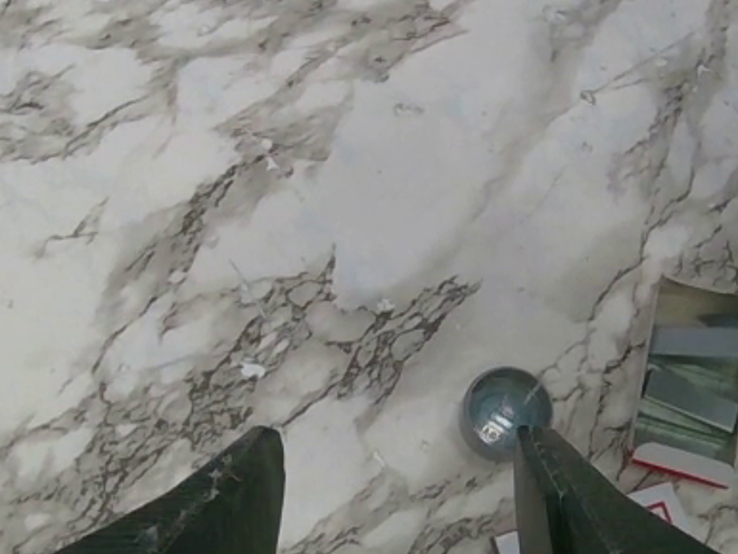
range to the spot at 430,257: 32.9 centimetres
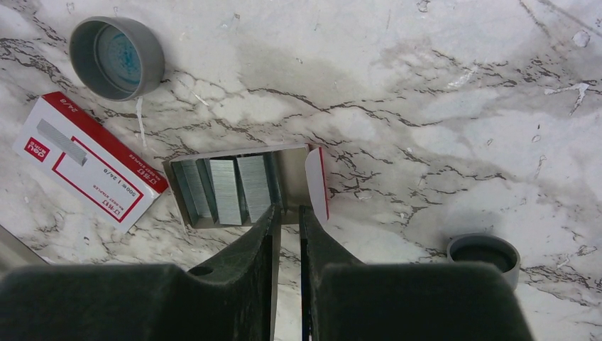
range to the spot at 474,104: 12.8 centimetres
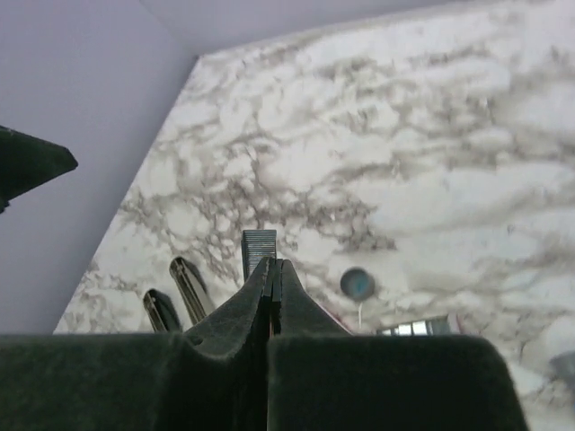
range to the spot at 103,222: 76.5 centimetres
